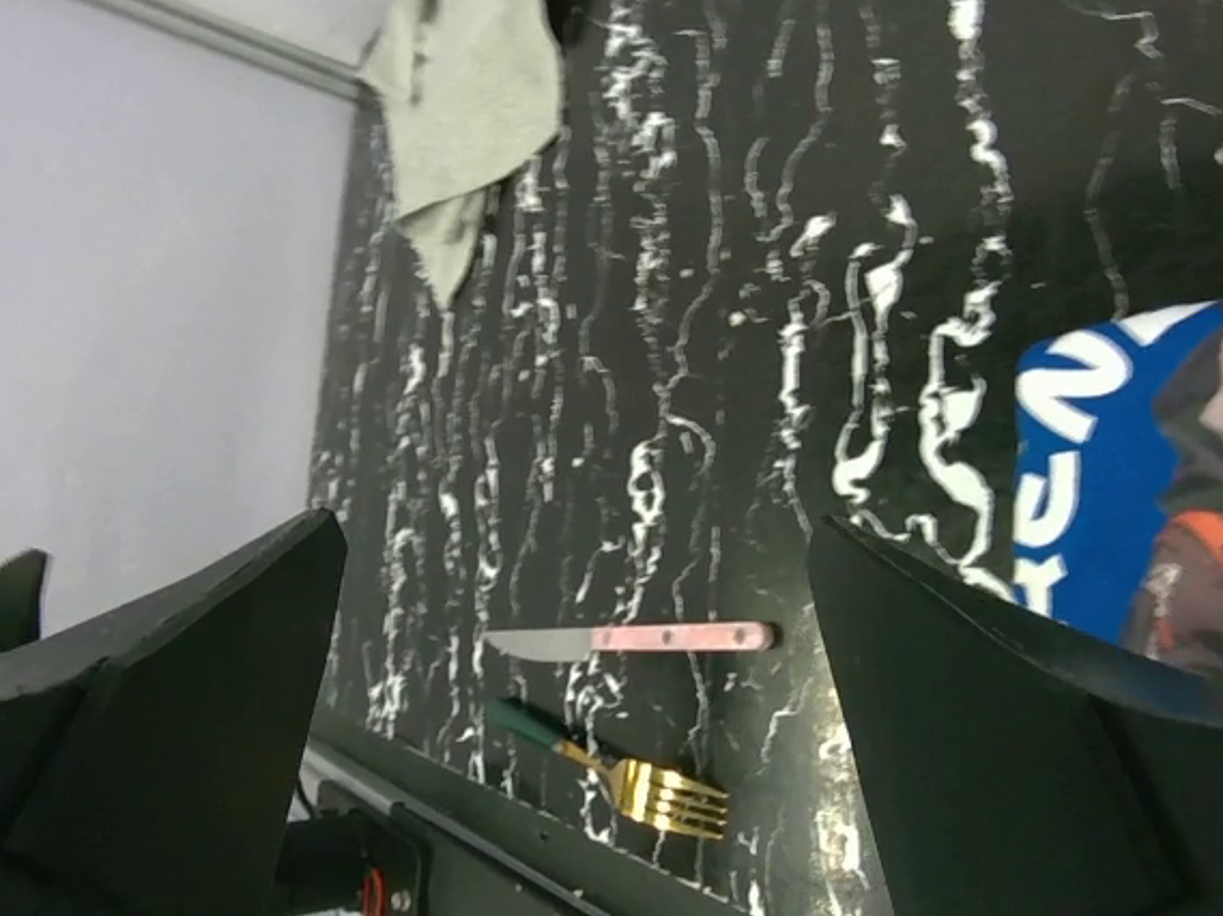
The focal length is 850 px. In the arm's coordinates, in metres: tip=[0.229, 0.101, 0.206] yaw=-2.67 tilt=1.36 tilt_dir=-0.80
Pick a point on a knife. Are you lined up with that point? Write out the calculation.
Knife: at (718, 637)
Going straight down, the gripper lands at: (1087, 601)
Offset right in the picture ≈ -0.152 m
Offset up in the picture ≈ 0.001 m
Picture right, in the arm's axes = (cos(yaw), sin(yaw)) = (cos(-2.67), sin(-2.67)) = (-0.891, -0.454)
Picture up, in the arm's axes = (-sin(yaw), cos(yaw)) = (0.454, -0.891)
Move = offset right × picture right + offset up × picture up = -0.152 × (-0.891, -0.454) + 0.001 × (0.454, -0.891) = (0.136, 0.068) m
Target = tip + move = (0.229, 0.101) + (0.136, 0.068) = (0.365, 0.169) m
Distance to move = √(0.136² + 0.068²) = 0.152 m
Lined up (within 0.02 m)? 0.152 ≥ 0.02, so no
